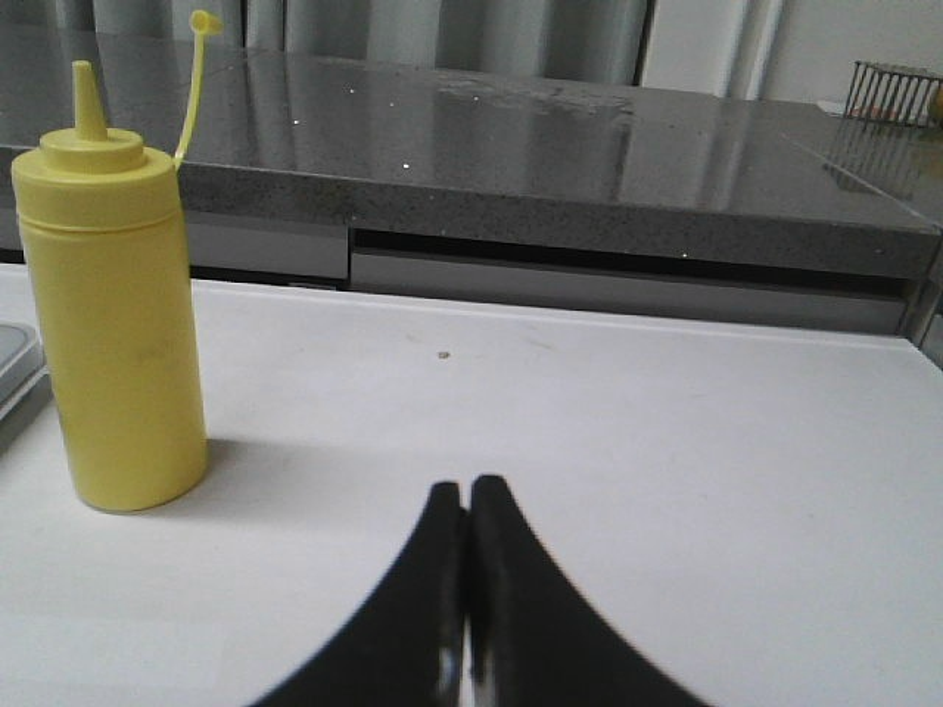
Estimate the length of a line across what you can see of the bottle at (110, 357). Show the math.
Real span ≈ 17.7 cm
Edges: (105, 120), (114, 511)
Span in pixels = √((114 − 105)² + (511 − 120)²) = 391 px
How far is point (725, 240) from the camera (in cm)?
55.6
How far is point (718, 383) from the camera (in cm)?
51.2
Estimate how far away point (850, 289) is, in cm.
60.0
